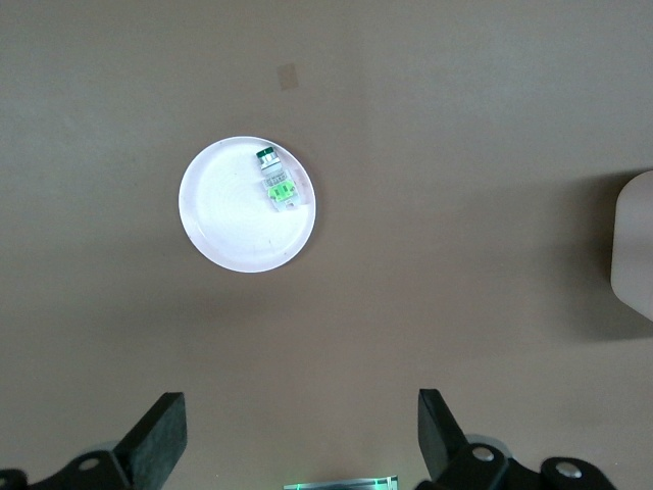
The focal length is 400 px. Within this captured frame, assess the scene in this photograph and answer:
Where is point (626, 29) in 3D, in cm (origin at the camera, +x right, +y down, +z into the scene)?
(37.8, -28.0, 50.0)

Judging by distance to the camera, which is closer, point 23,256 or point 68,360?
point 23,256

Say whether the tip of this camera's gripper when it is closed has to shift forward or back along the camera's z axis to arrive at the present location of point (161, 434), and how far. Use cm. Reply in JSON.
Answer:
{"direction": "back", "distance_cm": 3.5}

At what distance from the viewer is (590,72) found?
511mm

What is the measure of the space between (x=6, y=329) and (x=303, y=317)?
0.449m

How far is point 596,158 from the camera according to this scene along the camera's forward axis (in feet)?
1.765

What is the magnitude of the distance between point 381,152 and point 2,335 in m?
0.625

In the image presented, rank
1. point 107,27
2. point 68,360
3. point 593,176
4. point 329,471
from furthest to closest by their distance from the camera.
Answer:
1. point 329,471
2. point 68,360
3. point 593,176
4. point 107,27

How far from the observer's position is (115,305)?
23.03 inches

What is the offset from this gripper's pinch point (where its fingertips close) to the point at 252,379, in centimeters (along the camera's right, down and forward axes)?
(-11.0, 14.0, 45.2)

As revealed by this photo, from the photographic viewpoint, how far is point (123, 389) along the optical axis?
0.619 metres

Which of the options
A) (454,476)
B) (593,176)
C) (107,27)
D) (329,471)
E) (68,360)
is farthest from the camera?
(329,471)

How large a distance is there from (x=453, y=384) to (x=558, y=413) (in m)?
0.185

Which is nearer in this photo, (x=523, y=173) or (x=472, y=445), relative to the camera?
(x=472, y=445)

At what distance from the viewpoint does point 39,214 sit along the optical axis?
21.70 inches

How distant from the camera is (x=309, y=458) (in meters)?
0.654

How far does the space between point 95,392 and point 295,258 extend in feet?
1.276

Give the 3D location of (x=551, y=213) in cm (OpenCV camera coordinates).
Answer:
(31.4, -5.0, 55.6)

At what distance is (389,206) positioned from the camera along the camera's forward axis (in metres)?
0.552

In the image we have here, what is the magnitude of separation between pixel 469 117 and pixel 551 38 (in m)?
0.138

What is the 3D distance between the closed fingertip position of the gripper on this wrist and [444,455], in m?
0.066

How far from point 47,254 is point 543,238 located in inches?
28.13

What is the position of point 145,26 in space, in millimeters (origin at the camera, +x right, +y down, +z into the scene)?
(-233, -282, 495)

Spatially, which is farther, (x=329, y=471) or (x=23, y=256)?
(x=329, y=471)

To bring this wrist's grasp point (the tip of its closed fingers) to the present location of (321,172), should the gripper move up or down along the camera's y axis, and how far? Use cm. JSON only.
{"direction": "up", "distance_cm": 16.8}

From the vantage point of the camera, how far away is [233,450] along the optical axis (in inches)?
25.53

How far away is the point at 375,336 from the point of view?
0.600 metres
